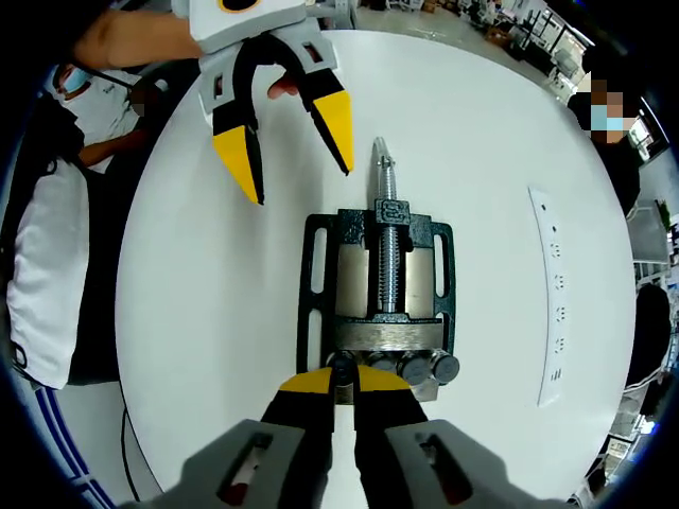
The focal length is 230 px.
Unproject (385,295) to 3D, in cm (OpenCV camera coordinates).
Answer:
(3.0, 2.3, 15.5)

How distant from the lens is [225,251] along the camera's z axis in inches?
7.80

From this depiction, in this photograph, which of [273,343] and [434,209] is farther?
[434,209]

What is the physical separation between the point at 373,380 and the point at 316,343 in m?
0.100

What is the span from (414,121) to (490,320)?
248 mm

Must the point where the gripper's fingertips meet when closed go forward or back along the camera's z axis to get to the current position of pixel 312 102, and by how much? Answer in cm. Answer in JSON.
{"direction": "back", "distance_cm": 2.3}

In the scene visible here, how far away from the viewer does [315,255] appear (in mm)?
195

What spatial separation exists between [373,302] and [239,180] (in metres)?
0.123

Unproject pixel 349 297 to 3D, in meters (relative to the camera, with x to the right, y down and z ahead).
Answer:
(0.005, 0.026, 0.166)

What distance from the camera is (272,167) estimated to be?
0.216m

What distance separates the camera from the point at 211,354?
0.178 metres

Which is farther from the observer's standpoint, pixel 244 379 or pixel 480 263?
pixel 480 263

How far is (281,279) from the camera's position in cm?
19.3

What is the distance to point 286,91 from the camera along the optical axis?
14.0 centimetres

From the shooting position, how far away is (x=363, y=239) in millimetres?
177

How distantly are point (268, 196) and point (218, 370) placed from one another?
0.180m

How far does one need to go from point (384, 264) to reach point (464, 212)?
0.120 metres

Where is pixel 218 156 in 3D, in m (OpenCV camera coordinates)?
(-0.152, -0.131, 0.222)

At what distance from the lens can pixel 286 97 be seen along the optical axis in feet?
0.793

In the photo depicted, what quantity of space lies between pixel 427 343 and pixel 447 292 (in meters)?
0.064

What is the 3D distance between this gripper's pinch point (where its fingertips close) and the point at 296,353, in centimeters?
7.1

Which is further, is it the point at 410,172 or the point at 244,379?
the point at 410,172

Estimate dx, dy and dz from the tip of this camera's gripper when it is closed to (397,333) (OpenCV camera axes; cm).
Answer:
(3.3, -1.4, 1.7)

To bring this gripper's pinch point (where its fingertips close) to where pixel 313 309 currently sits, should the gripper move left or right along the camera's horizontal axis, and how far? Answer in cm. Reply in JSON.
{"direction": "left", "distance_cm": 2.8}

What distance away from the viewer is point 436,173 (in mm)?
215
